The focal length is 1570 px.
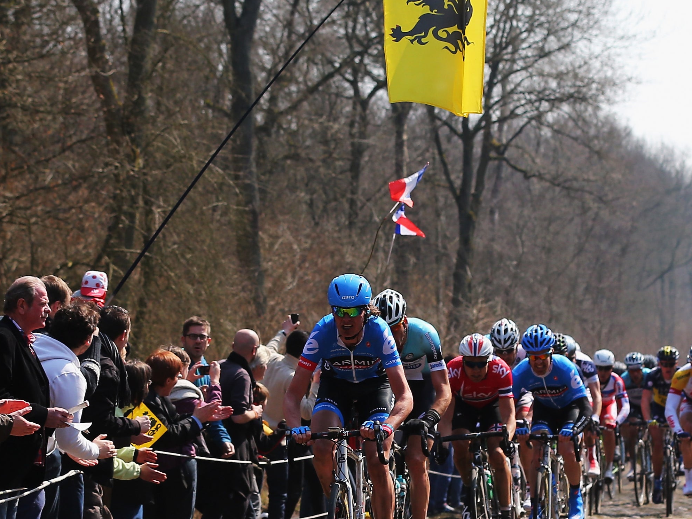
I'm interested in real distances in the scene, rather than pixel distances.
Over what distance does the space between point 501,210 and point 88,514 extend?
2353 inches

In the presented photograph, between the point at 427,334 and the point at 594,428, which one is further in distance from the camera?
the point at 594,428

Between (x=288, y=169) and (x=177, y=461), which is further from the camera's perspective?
(x=288, y=169)

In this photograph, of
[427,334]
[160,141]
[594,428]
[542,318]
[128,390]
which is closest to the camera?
[128,390]

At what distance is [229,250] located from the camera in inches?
1039

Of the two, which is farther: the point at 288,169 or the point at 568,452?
the point at 288,169

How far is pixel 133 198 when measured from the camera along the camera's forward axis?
73.4 ft

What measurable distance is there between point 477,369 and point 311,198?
101 ft

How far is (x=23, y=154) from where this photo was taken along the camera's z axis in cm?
2206

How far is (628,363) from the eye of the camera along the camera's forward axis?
83.4 feet

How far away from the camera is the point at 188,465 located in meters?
12.5

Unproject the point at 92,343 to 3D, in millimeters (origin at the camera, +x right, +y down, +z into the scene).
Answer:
(-1715, 561, 10707)

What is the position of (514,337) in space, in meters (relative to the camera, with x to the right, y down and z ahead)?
(1.59, 0.74, 14.84)

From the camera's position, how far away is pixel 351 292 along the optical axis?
36.2ft

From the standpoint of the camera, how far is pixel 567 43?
45607mm

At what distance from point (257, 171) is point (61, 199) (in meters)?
15.8

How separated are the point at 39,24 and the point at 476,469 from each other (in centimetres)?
1068

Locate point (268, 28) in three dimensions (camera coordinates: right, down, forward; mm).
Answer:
(-2141, -6423, 43503)

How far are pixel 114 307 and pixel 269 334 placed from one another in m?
14.3

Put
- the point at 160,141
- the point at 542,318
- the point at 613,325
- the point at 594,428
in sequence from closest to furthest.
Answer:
the point at 594,428, the point at 160,141, the point at 542,318, the point at 613,325

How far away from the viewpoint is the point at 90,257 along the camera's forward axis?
22.6 metres

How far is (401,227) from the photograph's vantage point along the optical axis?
21.9 m

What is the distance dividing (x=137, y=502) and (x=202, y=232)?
12.7 metres
